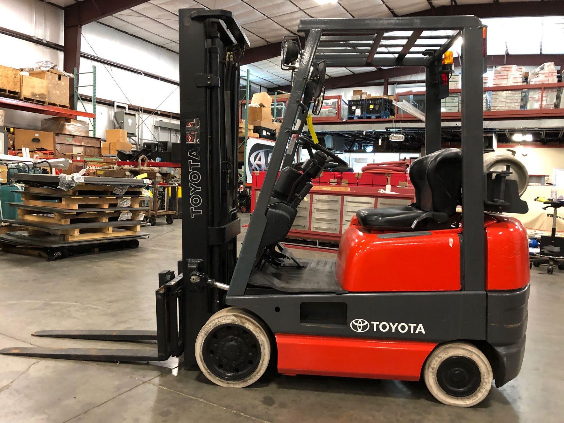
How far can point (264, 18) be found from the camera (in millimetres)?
15430

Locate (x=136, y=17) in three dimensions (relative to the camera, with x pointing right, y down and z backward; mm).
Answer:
(-5885, -7849, -15250)

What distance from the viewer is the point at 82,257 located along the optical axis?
6.40 m

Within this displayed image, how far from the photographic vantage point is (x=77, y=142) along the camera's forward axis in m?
12.1

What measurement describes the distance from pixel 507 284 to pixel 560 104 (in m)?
12.2

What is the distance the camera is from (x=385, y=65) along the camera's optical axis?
123 inches

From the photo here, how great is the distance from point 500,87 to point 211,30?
1214 cm

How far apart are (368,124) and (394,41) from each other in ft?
37.5

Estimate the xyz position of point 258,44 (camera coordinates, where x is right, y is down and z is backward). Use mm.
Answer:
(-1148, -8118, -18266)

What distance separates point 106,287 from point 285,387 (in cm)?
321

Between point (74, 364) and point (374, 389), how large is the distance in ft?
7.11

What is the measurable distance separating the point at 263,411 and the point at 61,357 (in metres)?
1.66

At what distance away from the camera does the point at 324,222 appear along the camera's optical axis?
7871mm

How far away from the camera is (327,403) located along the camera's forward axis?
2.35m

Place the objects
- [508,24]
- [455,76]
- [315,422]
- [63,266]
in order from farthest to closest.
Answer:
[508,24] > [455,76] > [63,266] > [315,422]

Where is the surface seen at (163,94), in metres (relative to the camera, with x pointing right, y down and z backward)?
(-5.91, -5.81, -18.72)

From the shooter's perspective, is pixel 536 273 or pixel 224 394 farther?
pixel 536 273

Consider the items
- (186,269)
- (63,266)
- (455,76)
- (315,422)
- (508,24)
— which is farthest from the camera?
(508,24)

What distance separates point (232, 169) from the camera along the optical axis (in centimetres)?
304

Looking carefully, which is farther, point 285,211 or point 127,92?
point 127,92

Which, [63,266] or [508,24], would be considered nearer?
[63,266]

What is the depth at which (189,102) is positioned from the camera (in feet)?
8.59

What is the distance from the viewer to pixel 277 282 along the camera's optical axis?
2.56 metres
